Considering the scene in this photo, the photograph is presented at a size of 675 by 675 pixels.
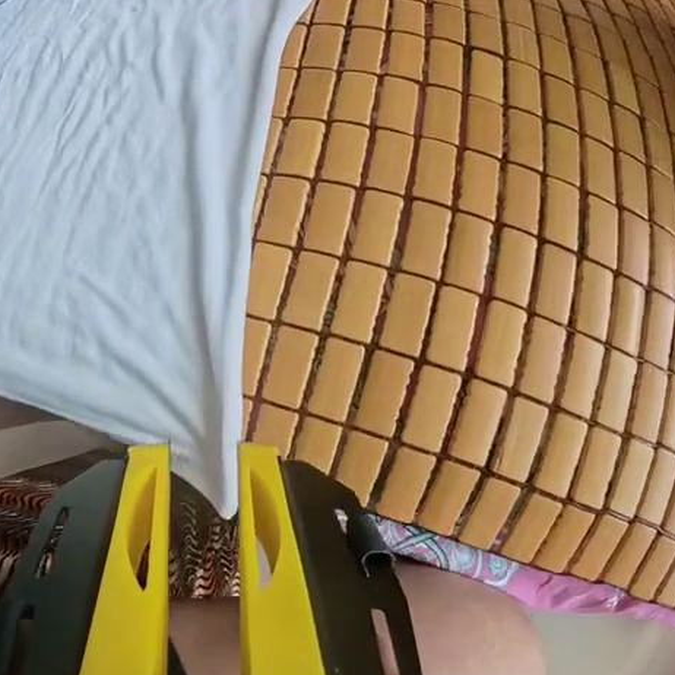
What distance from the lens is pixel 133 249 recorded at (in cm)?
22.6

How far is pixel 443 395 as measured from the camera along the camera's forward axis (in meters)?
0.21

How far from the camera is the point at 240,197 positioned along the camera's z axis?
22.4 cm

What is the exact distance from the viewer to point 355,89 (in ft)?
0.77

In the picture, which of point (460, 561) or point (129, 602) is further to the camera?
point (460, 561)

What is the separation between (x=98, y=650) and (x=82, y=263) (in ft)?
0.79

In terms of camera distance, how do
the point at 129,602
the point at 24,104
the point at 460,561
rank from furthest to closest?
the point at 24,104
the point at 460,561
the point at 129,602

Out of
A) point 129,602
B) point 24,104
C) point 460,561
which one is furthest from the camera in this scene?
point 24,104

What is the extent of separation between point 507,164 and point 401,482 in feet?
0.61

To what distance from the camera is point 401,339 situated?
21.2 centimetres

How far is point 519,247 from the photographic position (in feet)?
0.72

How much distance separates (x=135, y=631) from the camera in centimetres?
4.9

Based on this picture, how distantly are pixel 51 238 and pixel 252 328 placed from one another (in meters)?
0.15

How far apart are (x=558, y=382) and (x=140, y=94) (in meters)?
0.31

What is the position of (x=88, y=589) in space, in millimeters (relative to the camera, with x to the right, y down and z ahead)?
(-43, 44, 53)

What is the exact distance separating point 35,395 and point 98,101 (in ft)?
0.72

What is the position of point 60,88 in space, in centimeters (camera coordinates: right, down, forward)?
(-19.4, -21.7, 25.5)

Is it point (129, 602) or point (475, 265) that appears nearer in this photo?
point (129, 602)

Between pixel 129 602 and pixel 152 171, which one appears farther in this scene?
pixel 152 171

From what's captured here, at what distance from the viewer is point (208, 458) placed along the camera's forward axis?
0.694 ft

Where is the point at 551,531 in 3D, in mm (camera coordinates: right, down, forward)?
(125, 94, 201)

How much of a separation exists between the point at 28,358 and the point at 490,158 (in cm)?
31.0

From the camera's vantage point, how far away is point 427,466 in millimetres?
204
